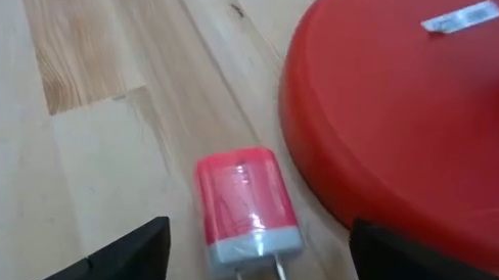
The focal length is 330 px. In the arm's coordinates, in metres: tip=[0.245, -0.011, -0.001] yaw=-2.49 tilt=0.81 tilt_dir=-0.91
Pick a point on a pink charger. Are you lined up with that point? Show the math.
Pink charger: at (245, 211)
Where the gripper would land if lowered straight down: (263, 232)
Error right in the image ≈ -0.007 m
Error up in the image ≈ 0.001 m
Image right, in the arm's axes = (cos(yaw), sin(yaw)) = (cos(-2.49), sin(-2.49)) = (-0.795, -0.606)
Image up, in the arm's axes = (-sin(yaw), cos(yaw)) = (0.606, -0.795)
Move = error right · image right + error up · image up = -0.007 · (-0.795, -0.606) + 0.001 · (0.606, -0.795) = (0.006, 0.003) m
Goal = tip + move = (0.245, -0.011) + (0.006, 0.003) = (0.251, -0.008) m
Distance to move = √(0.006² + 0.003²) = 0.007 m
Lined up (within 0.02 m)? 0.007 < 0.02, so yes
